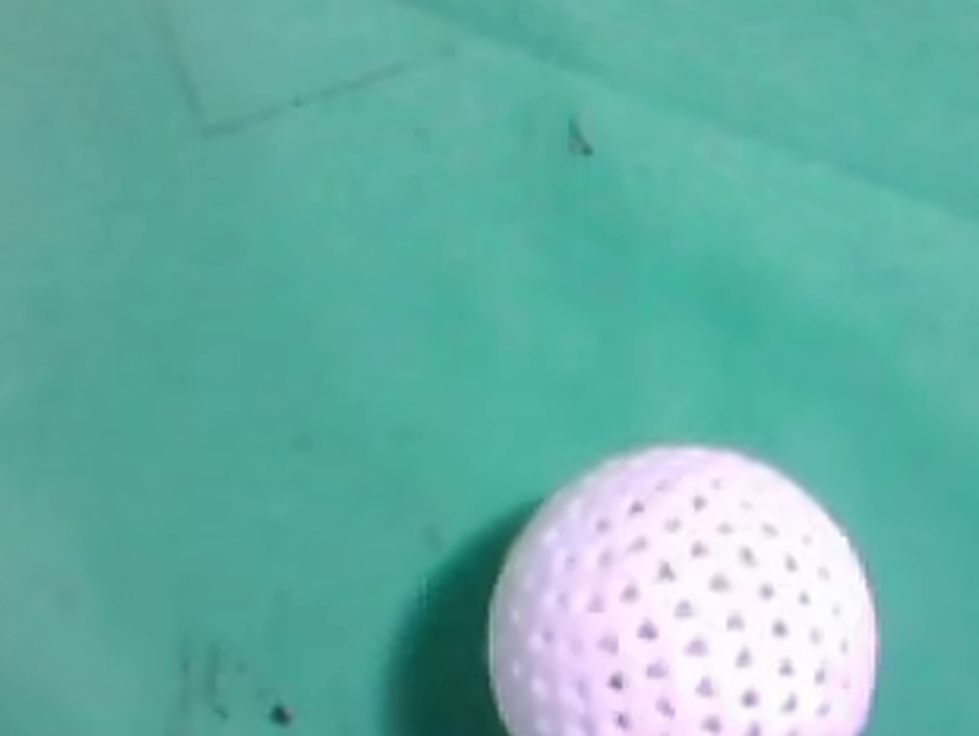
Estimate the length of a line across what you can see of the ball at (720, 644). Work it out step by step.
True size ~ 3.8 cm
Endpoints: (491, 644), (876, 644)
Size in pixels = 876 - 491 = 385 px
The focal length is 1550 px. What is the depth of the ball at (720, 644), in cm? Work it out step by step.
Depth = focal length * true size / size in pixels = 1550 * 3.8 / 385 = 15.3 cm
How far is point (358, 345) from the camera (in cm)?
17.8
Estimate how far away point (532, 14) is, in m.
0.176
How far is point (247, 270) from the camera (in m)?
0.178
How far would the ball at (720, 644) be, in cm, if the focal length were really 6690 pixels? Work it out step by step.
Depth = focal length * true size / size in pixels = 6690 * 3.8 / 385 = 66.0 cm
